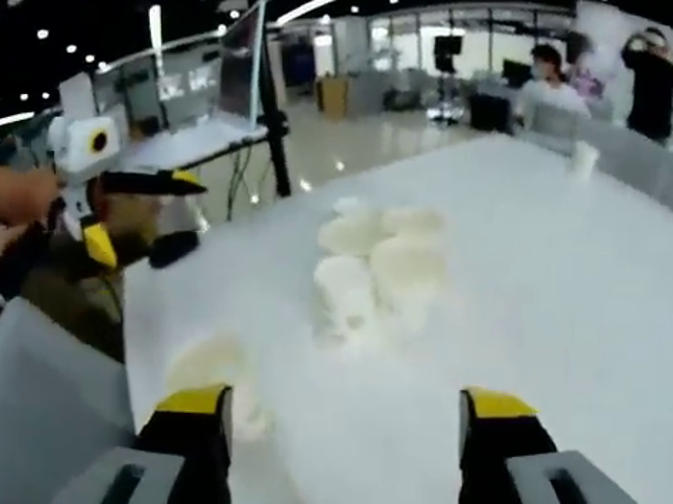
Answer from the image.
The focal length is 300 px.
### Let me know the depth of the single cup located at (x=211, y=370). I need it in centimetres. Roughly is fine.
20cm

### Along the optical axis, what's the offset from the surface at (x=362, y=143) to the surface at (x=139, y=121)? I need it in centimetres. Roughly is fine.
102cm

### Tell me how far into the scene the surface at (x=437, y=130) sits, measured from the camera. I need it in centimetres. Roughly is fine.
396cm

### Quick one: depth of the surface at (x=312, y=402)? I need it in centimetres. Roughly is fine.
25cm

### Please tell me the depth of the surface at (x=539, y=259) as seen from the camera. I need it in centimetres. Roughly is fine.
37cm

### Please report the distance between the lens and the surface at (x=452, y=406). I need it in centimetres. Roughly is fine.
23cm

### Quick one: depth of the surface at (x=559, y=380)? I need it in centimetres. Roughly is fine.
22cm

